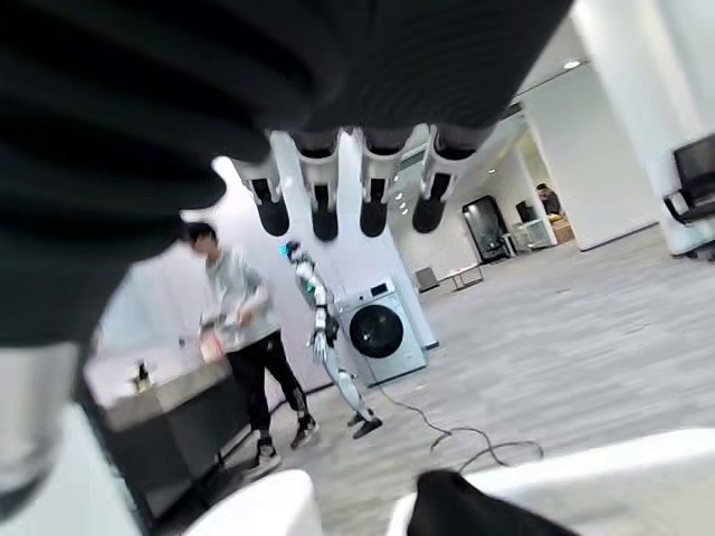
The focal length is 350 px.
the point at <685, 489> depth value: 29.6 centimetres
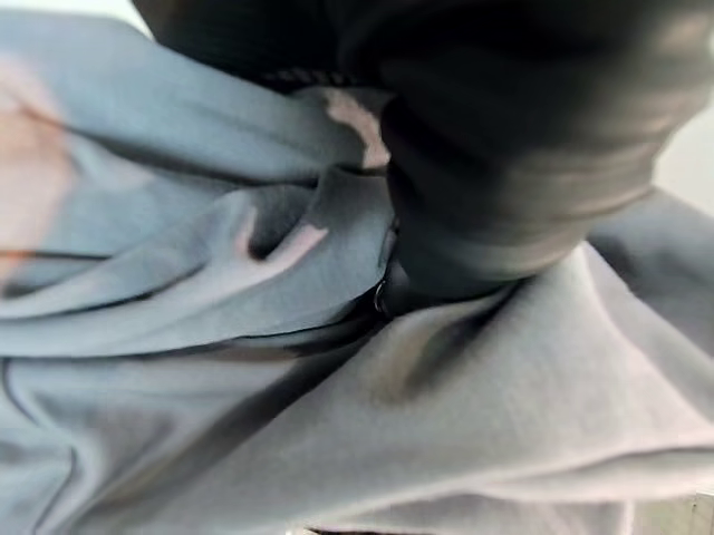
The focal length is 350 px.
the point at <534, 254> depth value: 8.4 centimetres
